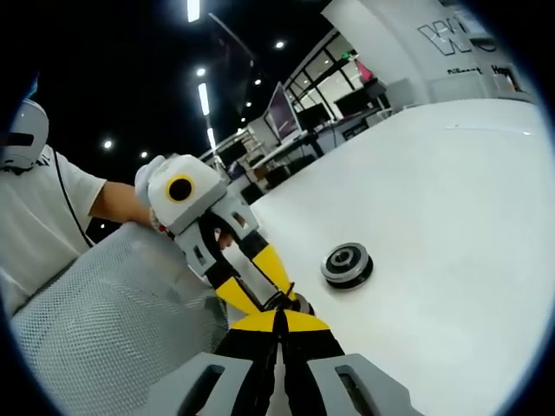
Farther one, the surface at (402, 93) or the surface at (274, 321)?
surface at (402, 93)
Tell me how far it is between the surface at (248, 192) and the surface at (327, 270). Answer in cm. Number only.
385.0
Does the surface at (248, 192) or the surface at (410, 167) sit farther from the camera?
surface at (248, 192)
Which is closer: the surface at (336, 184), the surface at (327, 270)?
surface at (327, 270)
Find the depth of the surface at (182, 123). Answer in cm. Number only.
315.3
